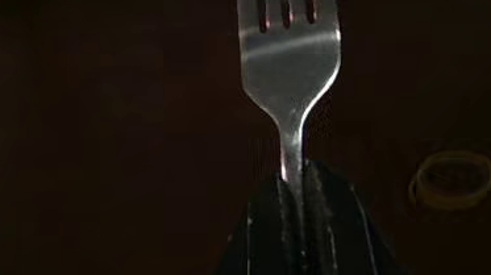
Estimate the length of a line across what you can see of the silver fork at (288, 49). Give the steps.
True size ≈ 2.2 cm
Edges: (241, 52), (338, 46)
Size in the image = sqrt((338 - 241)^2 + (52 - 46)^2) = 97 px
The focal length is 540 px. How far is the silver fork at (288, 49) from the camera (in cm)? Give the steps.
Depth = focal length * true size / size in the image = 540 * 2.2 / 97 = 12.2 cm
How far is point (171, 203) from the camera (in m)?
0.30
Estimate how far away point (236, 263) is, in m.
0.08
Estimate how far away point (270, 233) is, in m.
0.09
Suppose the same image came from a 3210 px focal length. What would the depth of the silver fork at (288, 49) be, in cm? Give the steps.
Depth = focal length * true size / size in the image = 3210 * 2.2 / 97 = 72.8 cm
